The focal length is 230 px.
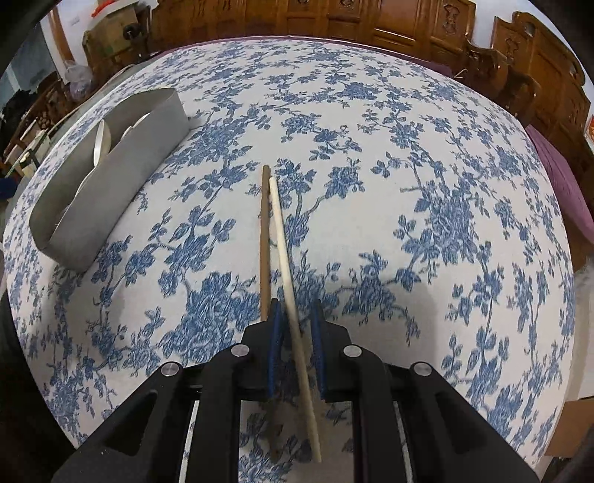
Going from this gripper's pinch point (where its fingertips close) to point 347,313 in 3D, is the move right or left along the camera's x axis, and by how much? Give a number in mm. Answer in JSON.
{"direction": "right", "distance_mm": 29}

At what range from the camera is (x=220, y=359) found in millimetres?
72

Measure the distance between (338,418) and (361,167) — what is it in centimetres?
18.2

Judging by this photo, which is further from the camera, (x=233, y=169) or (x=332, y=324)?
(x=233, y=169)

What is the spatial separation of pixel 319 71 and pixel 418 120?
17.5cm

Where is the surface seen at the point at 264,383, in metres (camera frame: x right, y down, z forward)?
(-0.010, 0.045, 0.067)

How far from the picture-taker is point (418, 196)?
0.163m

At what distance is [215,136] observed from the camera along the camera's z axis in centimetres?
20.2

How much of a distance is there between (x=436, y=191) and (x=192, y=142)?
24.0 centimetres

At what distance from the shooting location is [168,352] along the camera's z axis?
0.119 metres

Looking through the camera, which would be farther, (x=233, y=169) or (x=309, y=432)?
(x=233, y=169)

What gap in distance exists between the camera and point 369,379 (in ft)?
0.206

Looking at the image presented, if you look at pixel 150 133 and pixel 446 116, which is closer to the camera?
pixel 150 133

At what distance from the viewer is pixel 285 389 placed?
0.111 m

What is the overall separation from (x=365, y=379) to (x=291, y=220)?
4.53 inches

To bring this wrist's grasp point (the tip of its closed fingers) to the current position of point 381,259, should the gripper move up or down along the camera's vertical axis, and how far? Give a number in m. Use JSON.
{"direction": "up", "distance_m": 0.031}

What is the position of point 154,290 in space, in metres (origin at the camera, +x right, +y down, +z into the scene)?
(-0.099, 0.028, 0.137)

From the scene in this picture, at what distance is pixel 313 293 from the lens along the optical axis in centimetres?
13.4

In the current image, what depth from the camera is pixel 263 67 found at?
28.9cm

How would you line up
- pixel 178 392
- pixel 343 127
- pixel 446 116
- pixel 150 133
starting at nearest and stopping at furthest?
pixel 178 392, pixel 150 133, pixel 343 127, pixel 446 116

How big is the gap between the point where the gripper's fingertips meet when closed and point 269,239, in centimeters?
5.2

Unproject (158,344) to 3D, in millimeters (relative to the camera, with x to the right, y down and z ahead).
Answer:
(-89, 61, 121)

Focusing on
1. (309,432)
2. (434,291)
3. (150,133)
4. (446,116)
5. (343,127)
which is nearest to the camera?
(309,432)

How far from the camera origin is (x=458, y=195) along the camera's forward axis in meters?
0.164

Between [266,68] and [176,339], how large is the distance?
1.273 ft

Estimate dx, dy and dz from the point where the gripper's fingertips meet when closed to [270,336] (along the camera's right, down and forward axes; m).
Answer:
(-0.011, -0.001, -0.040)

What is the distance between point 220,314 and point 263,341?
5.5 centimetres
